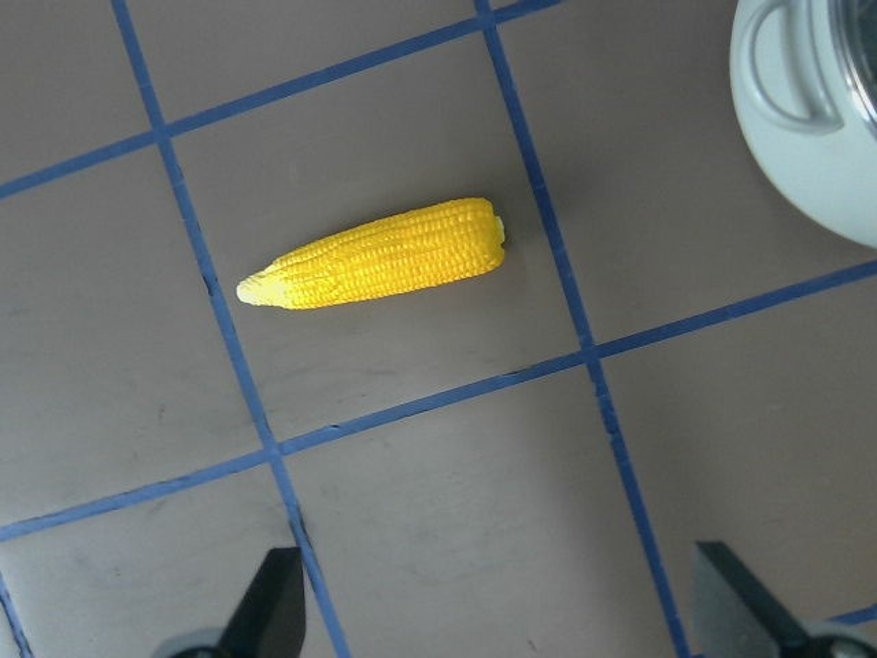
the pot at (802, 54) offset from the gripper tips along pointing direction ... 17.3 centimetres.
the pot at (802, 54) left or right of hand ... Right.
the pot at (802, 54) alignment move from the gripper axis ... Right 16.7 centimetres and up 17.9 centimetres.
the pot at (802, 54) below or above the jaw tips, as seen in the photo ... Above.
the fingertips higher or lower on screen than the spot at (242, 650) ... Higher.
